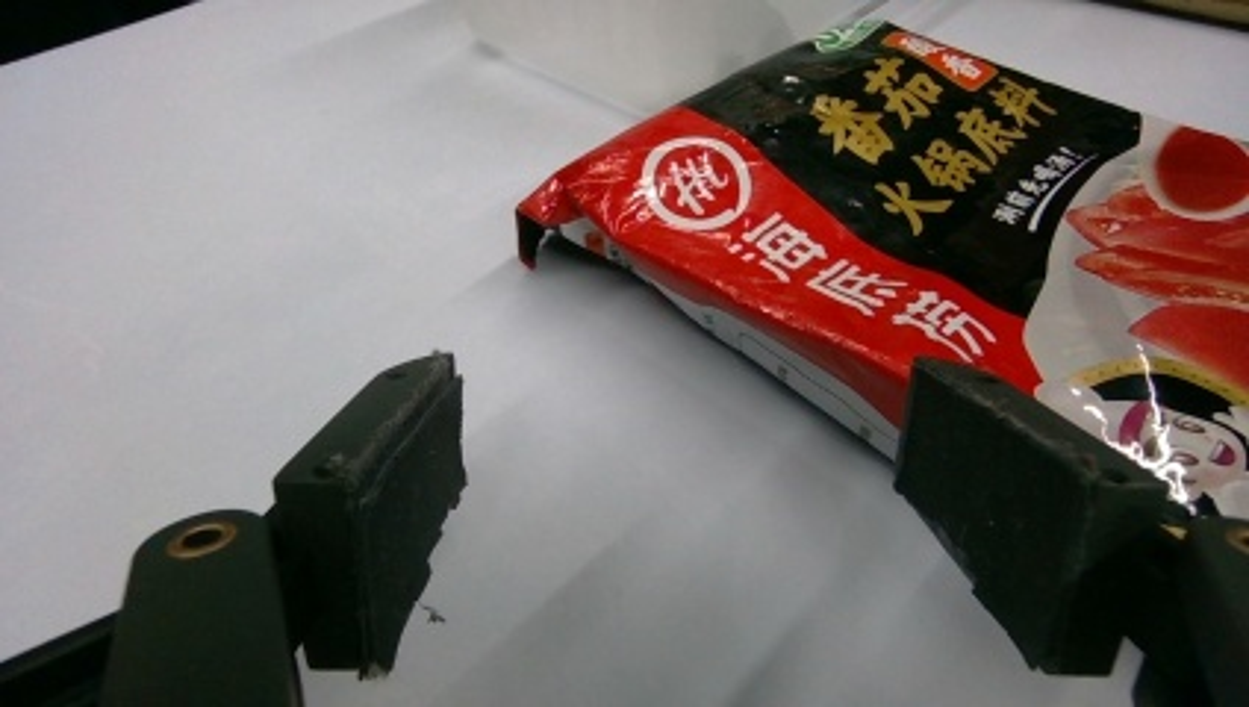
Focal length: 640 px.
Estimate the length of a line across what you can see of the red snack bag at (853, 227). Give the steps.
Physical size ≈ 13.2 cm
Endpoints: (606, 144), (1209, 347)
Size in the image = √((1209 − 606)² + (347 − 144)²) = 636 px
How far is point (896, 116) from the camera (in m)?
0.176
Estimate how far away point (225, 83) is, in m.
0.274
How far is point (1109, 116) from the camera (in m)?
0.180
